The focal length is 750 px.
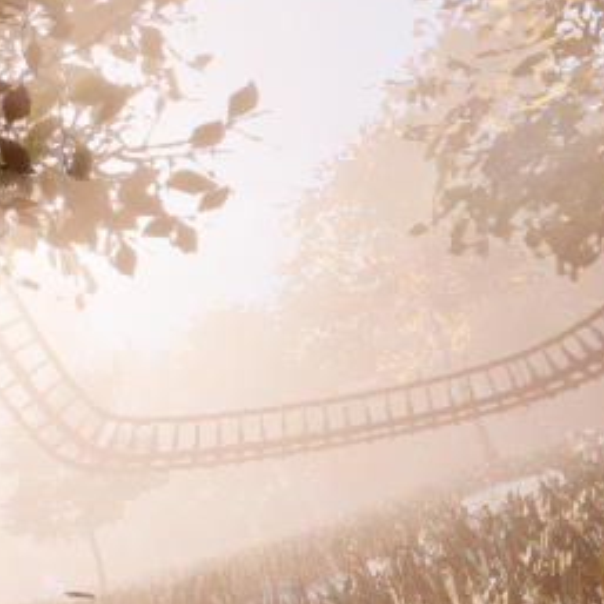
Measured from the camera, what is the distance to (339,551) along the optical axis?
991 inches

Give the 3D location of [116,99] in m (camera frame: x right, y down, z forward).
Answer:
(-1.50, -1.67, 5.95)

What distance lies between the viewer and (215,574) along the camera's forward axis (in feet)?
74.4

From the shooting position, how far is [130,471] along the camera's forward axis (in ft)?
96.7

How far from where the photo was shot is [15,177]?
735cm

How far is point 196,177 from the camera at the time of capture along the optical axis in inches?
317

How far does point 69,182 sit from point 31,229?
25.7 inches

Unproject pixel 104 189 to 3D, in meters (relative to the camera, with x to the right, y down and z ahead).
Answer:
(-2.14, -1.27, 8.04)

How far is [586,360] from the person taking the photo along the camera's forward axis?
95.9 feet

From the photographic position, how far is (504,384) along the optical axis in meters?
62.1

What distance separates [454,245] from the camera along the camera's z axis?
19881 millimetres

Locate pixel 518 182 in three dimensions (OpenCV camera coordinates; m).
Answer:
(5.00, -2.88, 17.22)

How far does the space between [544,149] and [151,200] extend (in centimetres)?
1204

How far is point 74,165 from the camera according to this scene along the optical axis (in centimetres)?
610
